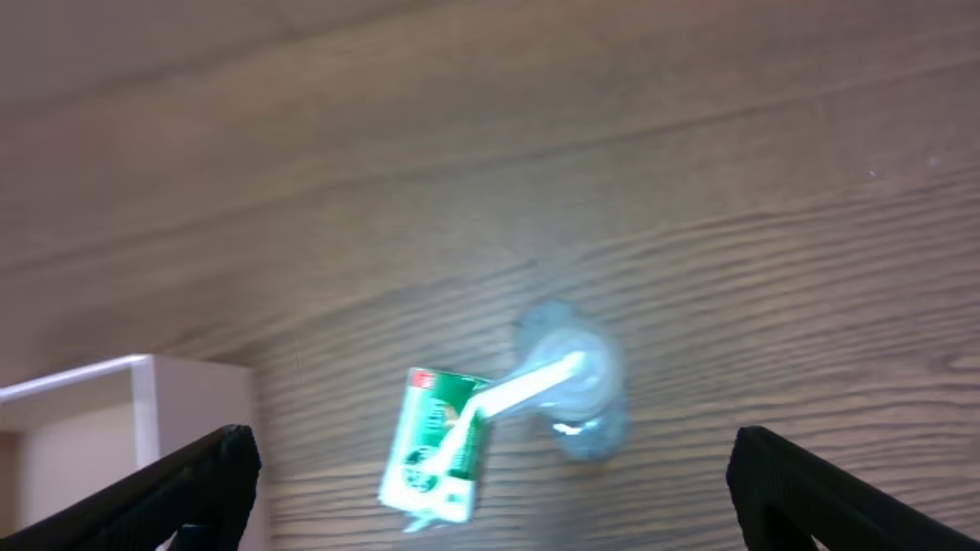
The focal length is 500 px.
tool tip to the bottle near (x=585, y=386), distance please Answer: It's 95 mm.
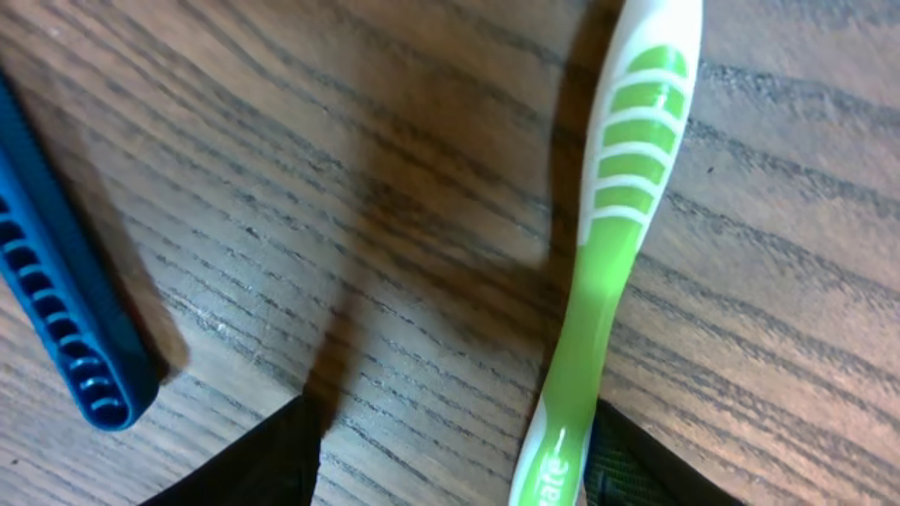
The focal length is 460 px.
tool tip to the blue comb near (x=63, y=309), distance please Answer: It's 73 mm.
